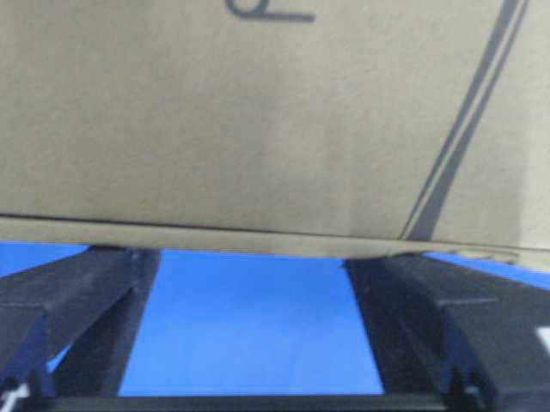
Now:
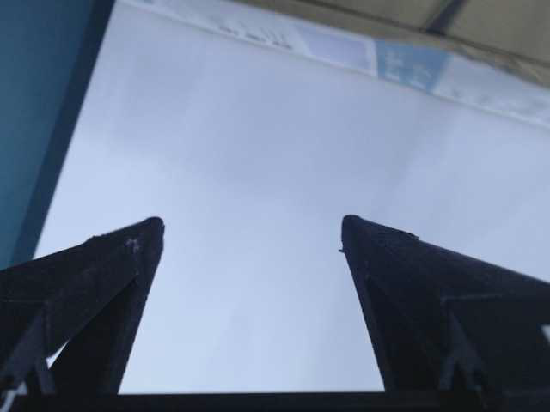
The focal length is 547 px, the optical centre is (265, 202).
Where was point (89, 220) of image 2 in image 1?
out of view
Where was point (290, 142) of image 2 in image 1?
out of view
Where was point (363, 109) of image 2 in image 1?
out of view
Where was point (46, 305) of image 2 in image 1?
on the gripper
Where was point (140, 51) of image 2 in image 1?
out of view
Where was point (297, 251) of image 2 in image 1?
out of view
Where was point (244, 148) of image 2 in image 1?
out of view
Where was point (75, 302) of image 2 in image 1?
on the gripper
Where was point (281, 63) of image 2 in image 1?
out of view
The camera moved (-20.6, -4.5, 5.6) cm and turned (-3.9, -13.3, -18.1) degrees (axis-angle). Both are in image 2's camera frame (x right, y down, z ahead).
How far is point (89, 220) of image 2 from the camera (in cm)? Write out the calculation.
Same point in image 1: out of view, so can't triangulate
Estimated depth ≈ 34.5 cm
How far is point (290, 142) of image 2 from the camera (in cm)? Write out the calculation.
Same point in image 1: out of view, so can't triangulate
Estimated depth ≈ 31.9 cm
